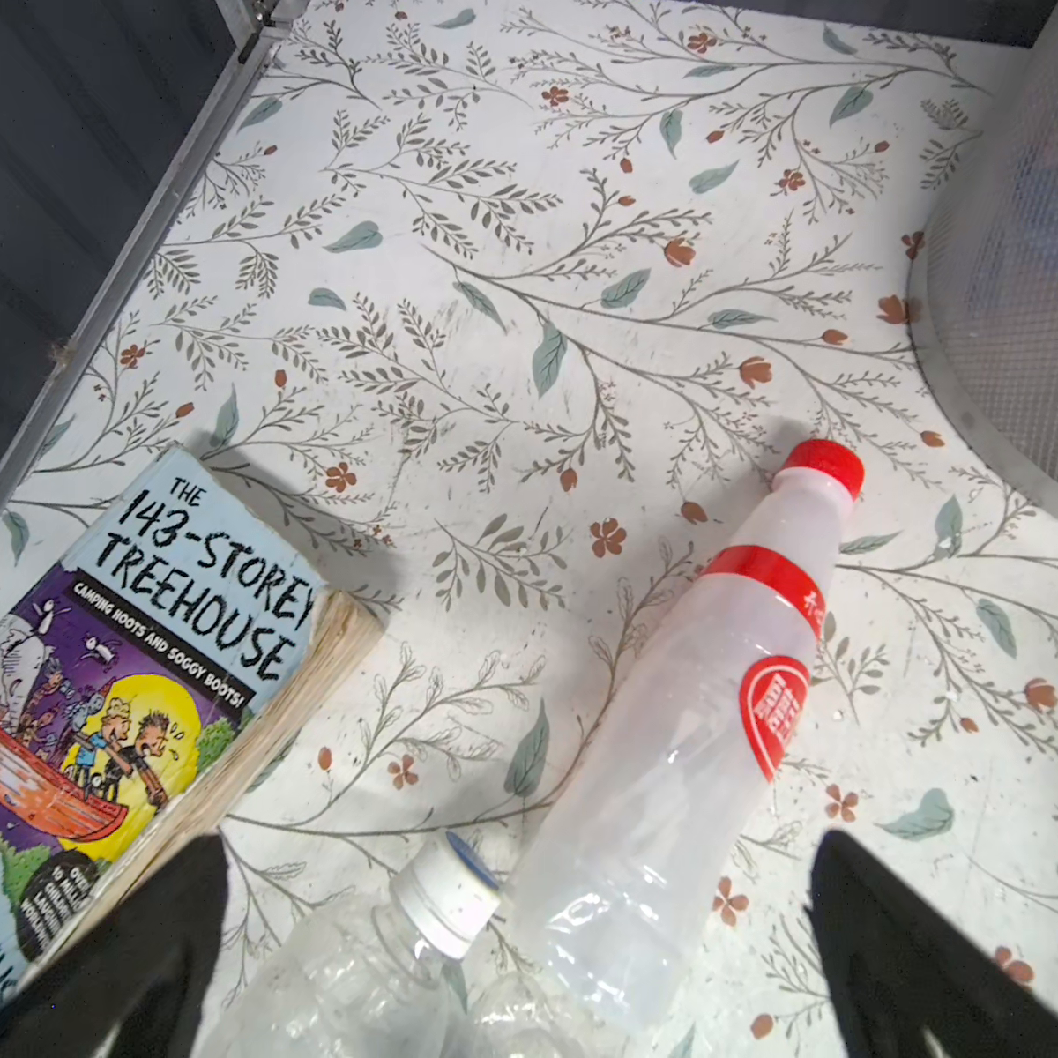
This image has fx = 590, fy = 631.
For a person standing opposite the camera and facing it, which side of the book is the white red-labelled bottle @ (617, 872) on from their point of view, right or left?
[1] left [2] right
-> 1
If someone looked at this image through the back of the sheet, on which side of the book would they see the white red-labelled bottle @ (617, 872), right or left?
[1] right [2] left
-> 2
